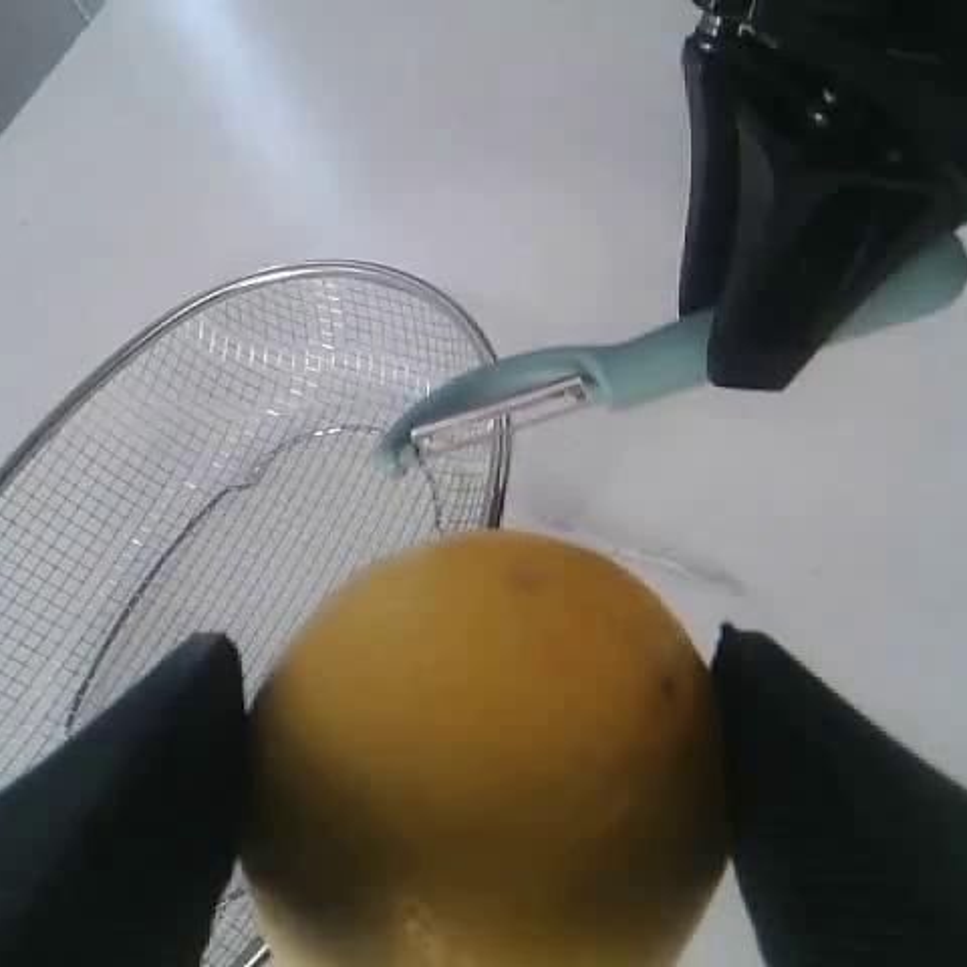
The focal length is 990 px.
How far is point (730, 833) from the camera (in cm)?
10.9
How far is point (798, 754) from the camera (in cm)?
9.0
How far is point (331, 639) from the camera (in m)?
0.11
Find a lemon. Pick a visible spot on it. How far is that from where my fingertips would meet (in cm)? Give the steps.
Where the fingertips would meet: pixel (477, 703), depth ≈ 12.0 cm
Lemon: pixel (486, 756), depth ≈ 9.6 cm
Ahead = object depth − fingertip depth = 9.6 − 12.0 = -2.4 cm
Right of the fingertips ≈ 0.1 cm
Down from the fingertips ≈ -0.1 cm
Total distance = √(ahead² + right² + down²) = √((-2.4)² + 0.1² + (-0.1)²) = 2.4 cm
